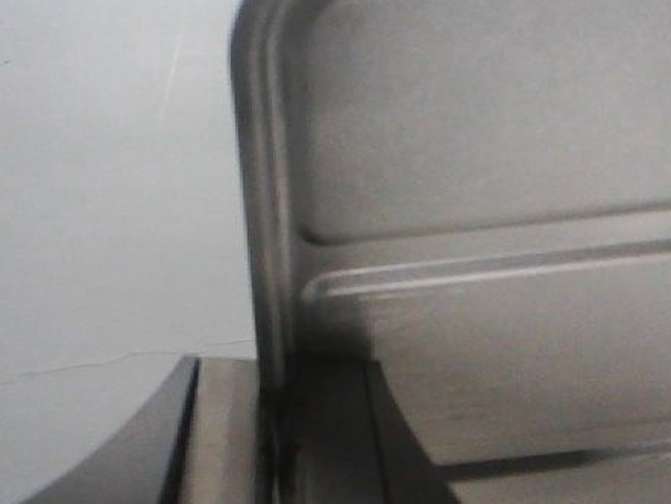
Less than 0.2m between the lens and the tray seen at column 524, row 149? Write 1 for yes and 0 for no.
1

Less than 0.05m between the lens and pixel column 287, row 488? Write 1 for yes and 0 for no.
0

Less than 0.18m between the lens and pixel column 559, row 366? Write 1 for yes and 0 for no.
1

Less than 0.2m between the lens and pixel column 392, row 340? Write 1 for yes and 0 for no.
1

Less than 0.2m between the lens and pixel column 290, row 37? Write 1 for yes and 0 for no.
1

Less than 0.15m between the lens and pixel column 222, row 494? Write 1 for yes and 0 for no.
1

